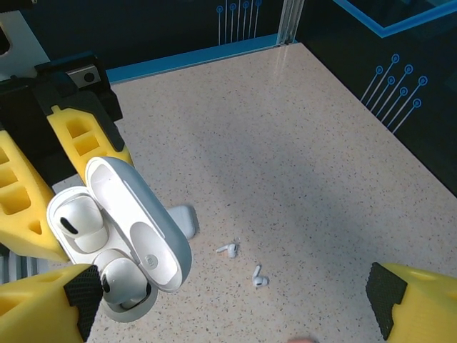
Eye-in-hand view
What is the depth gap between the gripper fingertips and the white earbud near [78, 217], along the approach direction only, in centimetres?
1.7 cm
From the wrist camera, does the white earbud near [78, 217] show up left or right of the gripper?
Left
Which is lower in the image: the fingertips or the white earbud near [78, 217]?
The fingertips
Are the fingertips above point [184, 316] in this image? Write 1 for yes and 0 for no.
1
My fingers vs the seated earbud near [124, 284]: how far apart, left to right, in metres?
0.040 m left
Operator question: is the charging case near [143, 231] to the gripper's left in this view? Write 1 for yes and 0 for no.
1
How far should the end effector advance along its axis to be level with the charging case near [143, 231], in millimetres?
15 mm
